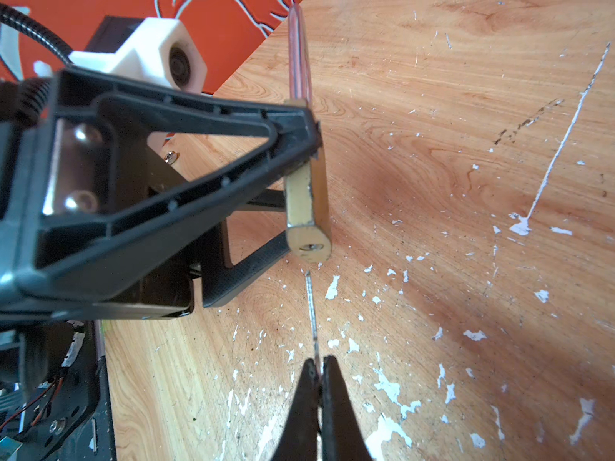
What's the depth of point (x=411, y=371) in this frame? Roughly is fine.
0.16 meters
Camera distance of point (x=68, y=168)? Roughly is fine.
0.07 meters
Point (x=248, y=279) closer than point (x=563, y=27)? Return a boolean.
true
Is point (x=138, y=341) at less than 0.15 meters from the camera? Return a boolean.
false
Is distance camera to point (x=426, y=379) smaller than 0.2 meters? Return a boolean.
true
